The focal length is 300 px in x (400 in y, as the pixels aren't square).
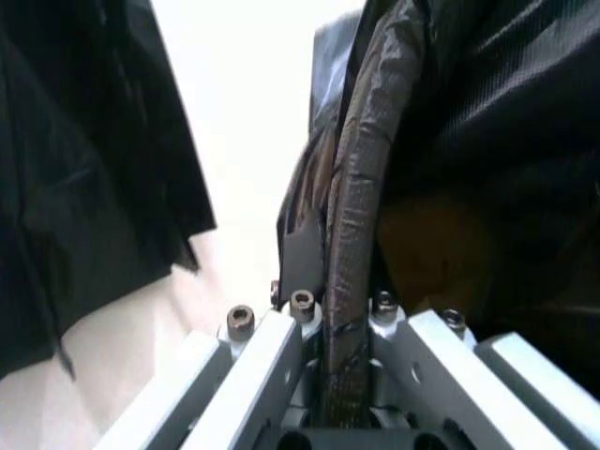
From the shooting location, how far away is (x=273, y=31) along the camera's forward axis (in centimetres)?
62.2

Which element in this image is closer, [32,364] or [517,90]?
[517,90]

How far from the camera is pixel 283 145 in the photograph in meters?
0.647

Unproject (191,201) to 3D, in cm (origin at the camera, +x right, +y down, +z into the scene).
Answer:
(-14.5, -2.8, 41.6)

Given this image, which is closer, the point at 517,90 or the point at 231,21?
the point at 517,90

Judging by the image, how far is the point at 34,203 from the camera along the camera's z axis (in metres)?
0.292

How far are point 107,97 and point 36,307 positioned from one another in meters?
0.174

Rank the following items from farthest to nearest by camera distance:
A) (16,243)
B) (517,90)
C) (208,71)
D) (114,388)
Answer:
1. (208,71)
2. (114,388)
3. (16,243)
4. (517,90)

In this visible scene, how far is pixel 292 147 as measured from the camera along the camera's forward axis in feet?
2.205

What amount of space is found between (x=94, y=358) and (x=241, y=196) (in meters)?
0.286

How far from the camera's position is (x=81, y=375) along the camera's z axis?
354mm

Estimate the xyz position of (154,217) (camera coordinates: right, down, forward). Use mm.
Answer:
(-176, -10, 371)

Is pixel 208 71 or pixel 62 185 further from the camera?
pixel 208 71

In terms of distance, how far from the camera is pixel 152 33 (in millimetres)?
356

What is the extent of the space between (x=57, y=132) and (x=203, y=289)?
254 millimetres

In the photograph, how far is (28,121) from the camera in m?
0.276

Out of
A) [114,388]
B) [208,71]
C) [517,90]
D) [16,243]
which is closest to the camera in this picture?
[517,90]

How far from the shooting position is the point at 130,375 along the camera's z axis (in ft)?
1.302

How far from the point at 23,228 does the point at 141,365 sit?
191 millimetres

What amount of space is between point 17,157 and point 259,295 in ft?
1.260

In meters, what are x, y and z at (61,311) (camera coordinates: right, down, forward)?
(-0.251, 0.066, 0.321)

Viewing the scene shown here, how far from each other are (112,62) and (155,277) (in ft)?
0.675

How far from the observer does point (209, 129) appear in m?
0.500
